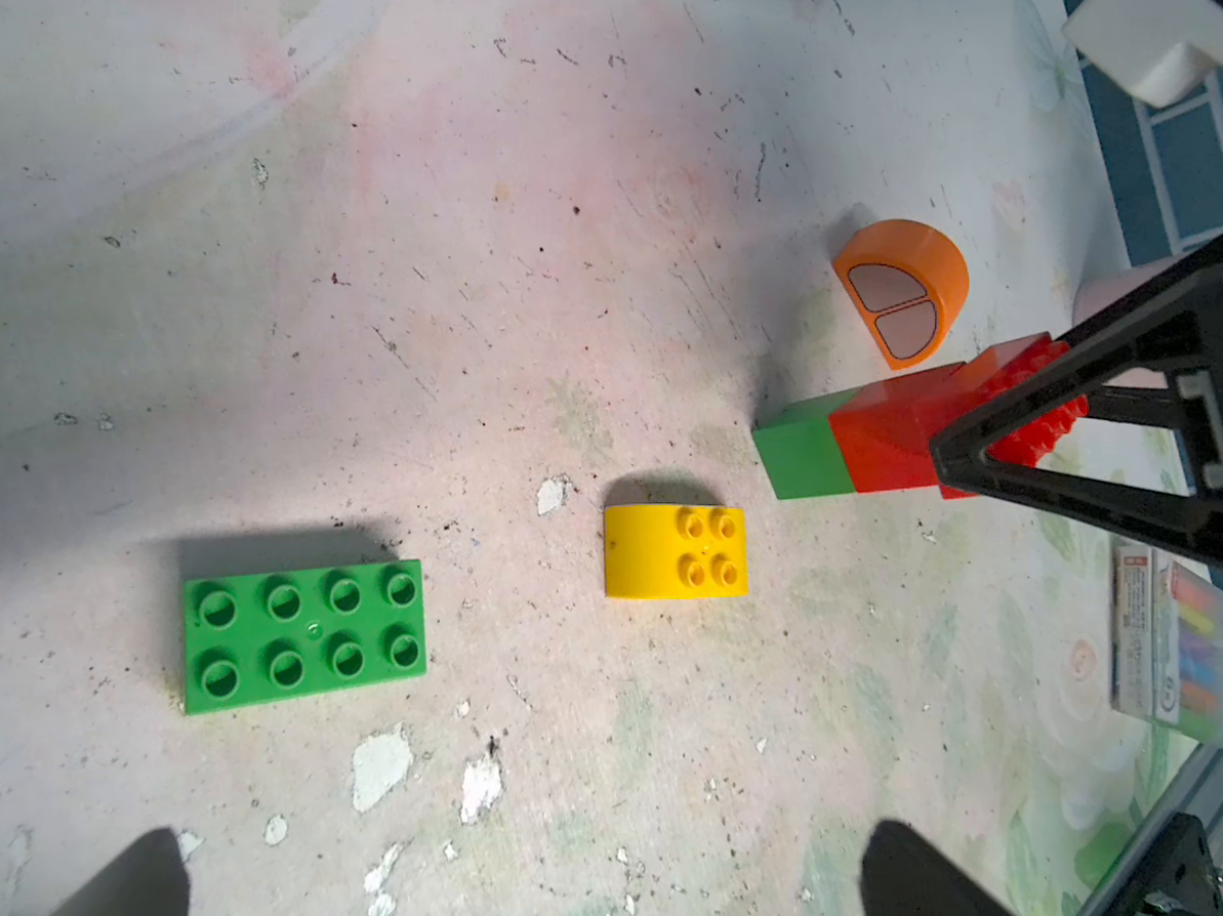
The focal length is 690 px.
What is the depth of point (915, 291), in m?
0.322
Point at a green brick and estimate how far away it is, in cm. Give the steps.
Position in the image: (289, 633)
Edge pixels: (186, 648), (424, 625)
Span in the image = √((424 − 186)² + (648 − 625)²) = 239 px
Actual span ≈ 6.1 cm
Depth = focal length × actual span / span in the image = 690 × 6.1 / 239 = 17.6 cm
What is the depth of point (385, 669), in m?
0.194
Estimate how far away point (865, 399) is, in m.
0.259
